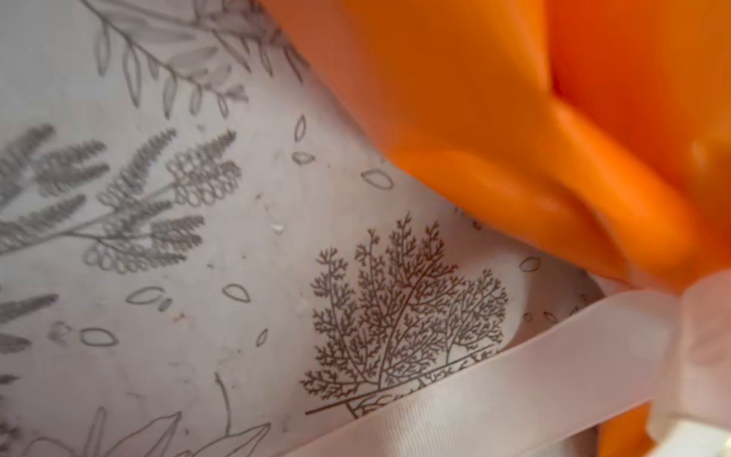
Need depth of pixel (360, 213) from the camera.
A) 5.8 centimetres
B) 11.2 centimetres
B
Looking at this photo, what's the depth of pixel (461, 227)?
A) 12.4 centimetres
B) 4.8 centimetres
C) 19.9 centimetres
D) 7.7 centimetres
A
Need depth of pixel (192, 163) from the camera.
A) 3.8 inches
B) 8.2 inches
A
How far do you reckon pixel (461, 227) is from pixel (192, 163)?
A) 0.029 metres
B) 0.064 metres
B
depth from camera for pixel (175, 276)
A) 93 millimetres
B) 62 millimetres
A
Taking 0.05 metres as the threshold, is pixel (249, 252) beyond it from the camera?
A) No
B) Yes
B
